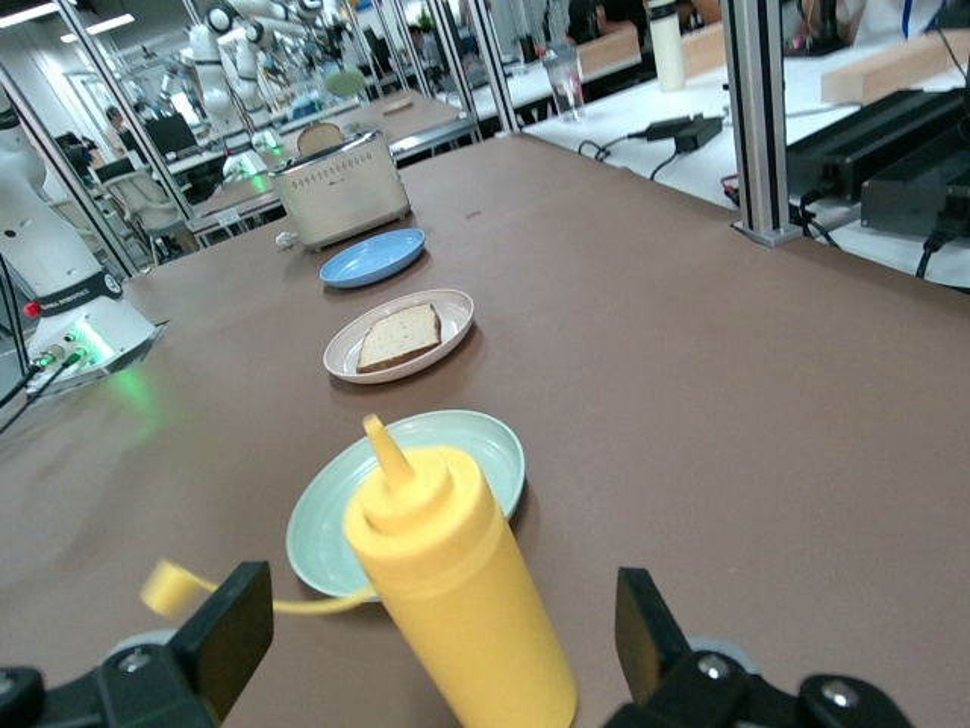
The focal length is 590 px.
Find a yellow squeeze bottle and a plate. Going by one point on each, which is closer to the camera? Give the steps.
Yellow squeeze bottle: pixel (429, 534), depth: about 20.8 cm
Plate: pixel (452, 304), depth: about 77.4 cm
Comparison: 20.8 < 77.4
Closer to the camera: yellow squeeze bottle
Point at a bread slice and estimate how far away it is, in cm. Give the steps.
Location: (409, 332)
Edges: (357, 359), (439, 318)
Apparent span = sqrt((439 - 357)^2 + (359 - 318)^2) = 92 px
Actual span: about 11.2 cm
Distance = focal length * actual span / apparent span = 590 * 11.2 / 92 = 71.8 cm
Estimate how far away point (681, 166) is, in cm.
101.4
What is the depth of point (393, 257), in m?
1.028
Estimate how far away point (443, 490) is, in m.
0.218
